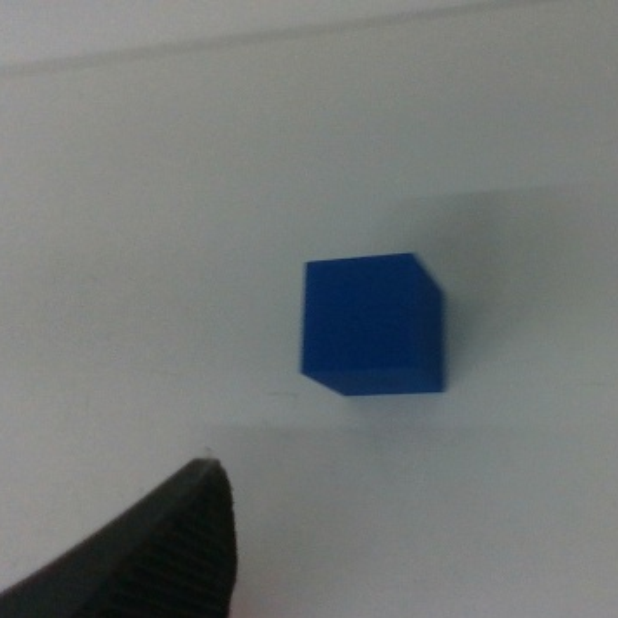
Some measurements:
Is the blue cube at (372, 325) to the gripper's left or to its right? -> The blue cube at (372, 325)? left.
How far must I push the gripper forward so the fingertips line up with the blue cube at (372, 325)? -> 200 mm ahead.
